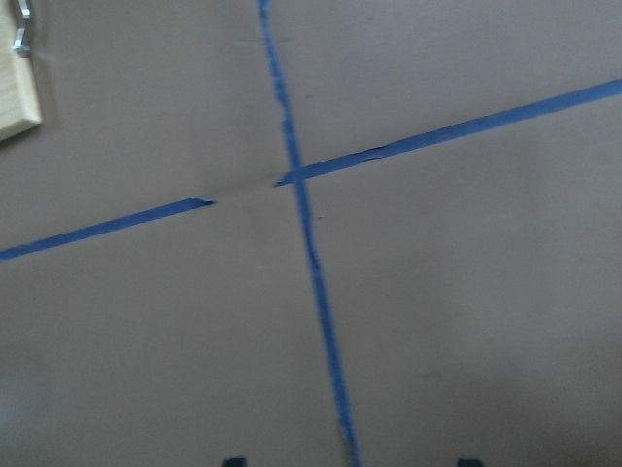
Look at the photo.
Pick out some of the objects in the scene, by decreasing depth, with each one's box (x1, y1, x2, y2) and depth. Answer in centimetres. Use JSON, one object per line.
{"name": "blue tape strip", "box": [258, 0, 361, 467], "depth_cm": 35.0}
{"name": "blue tape strip", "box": [276, 80, 622, 186], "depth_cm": 31.8}

